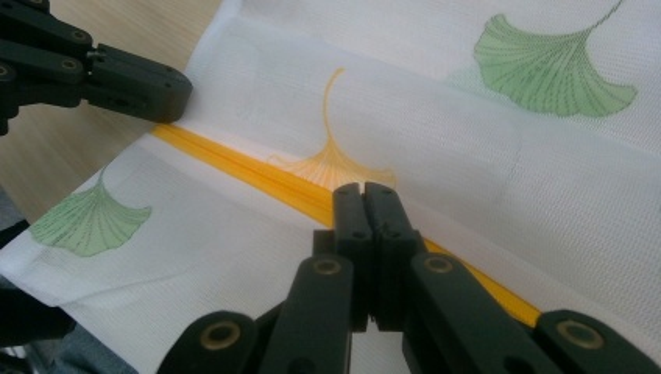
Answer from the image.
The distance from the camera to the zipper at pixel column 234, row 167 is 0.156 metres.
The estimated distance from the spot at pixel column 512, row 112 to the zipper at pixel column 234, row 167 is 0.116 metres.
The picture puts the spot at pixel column 577, row 131 at a depth of 0.112 metres.
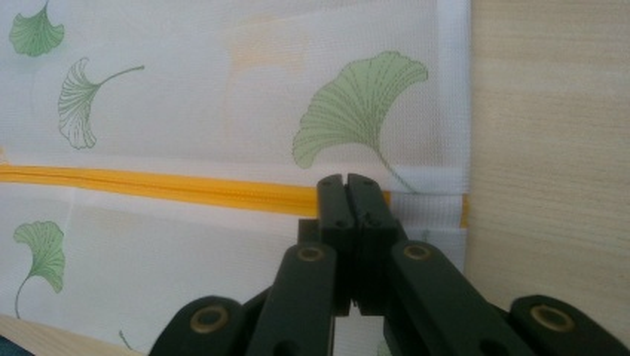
The distance from the camera to the spot at pixel column 391, row 15 is 0.131 metres.
The estimated distance from the zipper at pixel column 149, row 186 to the spot at pixel column 296, row 189 is 0.092 metres.
The picture puts the zipper at pixel column 149, row 186 at a depth of 0.172 metres.
